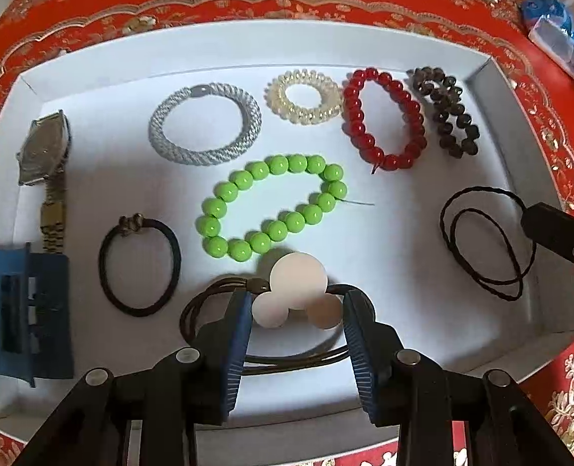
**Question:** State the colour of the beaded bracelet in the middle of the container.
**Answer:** It is bright green.

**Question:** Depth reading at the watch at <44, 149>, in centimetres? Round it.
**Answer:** Approximately 13 cm.

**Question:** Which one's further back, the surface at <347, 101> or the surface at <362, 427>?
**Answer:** The surface at <347, 101>.

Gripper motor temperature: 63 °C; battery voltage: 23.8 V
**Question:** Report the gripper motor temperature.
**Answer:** The gripper motor temperature is 63 °C.

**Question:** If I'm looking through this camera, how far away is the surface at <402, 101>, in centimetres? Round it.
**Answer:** Approximately 17 cm.

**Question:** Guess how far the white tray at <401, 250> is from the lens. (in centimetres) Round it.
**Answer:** Approximately 15 cm.

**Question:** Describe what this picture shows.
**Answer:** A gripper holds a pendant-like piece with three round, pale discs on a dark cord over a white container of bracelets and other jewellery, which sits on a red patterned cloth.

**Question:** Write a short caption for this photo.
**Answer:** A gripper picks through a container of assorted bracelets.

